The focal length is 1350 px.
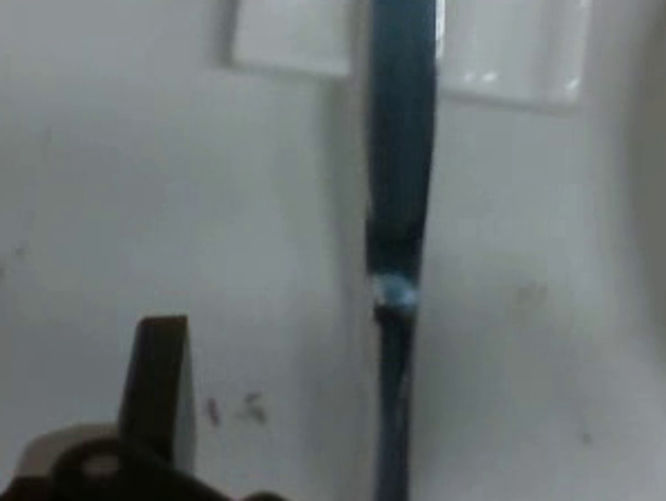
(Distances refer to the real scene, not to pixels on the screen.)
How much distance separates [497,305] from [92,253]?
9.1 centimetres

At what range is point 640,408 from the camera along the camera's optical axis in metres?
0.29

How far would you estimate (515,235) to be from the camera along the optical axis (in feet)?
0.96

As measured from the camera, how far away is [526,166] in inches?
11.50

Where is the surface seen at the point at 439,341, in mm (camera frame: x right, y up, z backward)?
(23, -20, -295)

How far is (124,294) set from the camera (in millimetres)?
304

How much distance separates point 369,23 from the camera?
279mm

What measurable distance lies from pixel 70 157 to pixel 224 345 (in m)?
0.06

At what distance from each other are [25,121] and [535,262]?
0.390 feet

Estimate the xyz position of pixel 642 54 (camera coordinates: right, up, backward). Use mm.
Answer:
(65, 42, -290)

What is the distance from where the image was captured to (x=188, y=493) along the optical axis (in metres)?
0.13

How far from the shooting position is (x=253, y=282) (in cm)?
30.1

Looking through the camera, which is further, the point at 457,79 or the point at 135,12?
the point at 135,12

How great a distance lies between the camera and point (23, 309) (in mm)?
306

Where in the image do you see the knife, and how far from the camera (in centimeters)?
(403, 95), 28.0 centimeters

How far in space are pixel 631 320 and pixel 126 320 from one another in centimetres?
11.0
